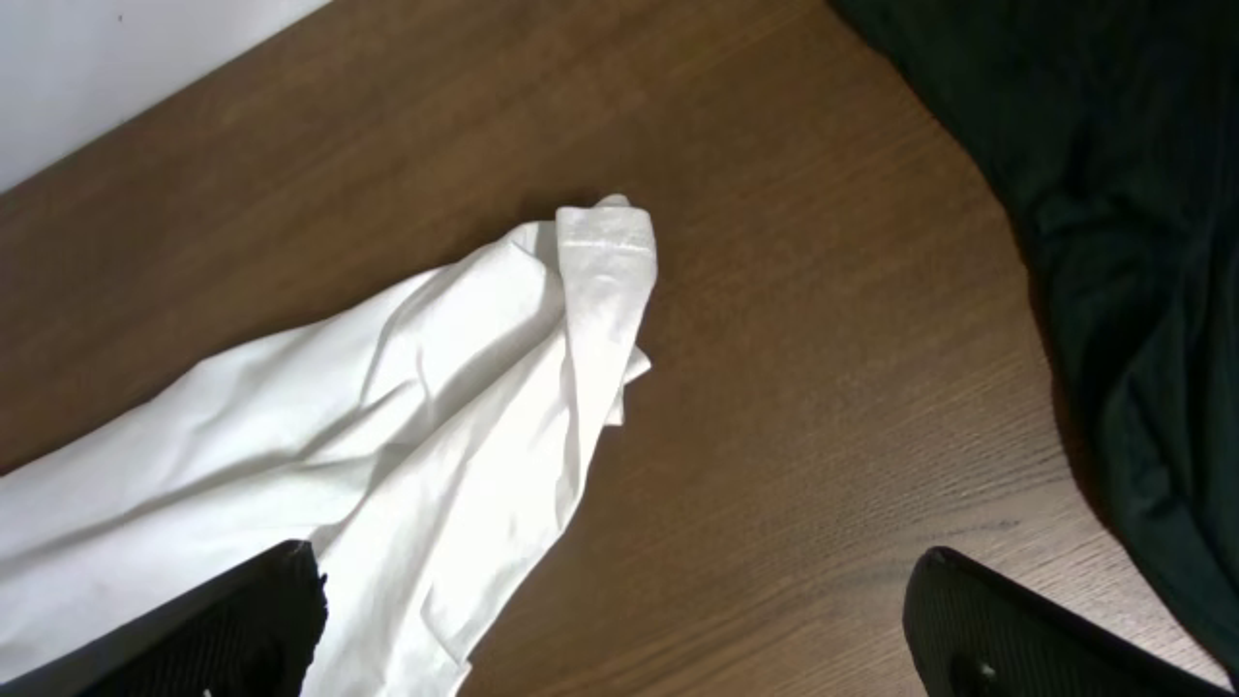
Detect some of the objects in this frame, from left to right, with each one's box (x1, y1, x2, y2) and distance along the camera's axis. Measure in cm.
- white cloth: [0, 197, 656, 697], 30.4 cm
- dark green cloth: [832, 0, 1239, 674], 29.7 cm

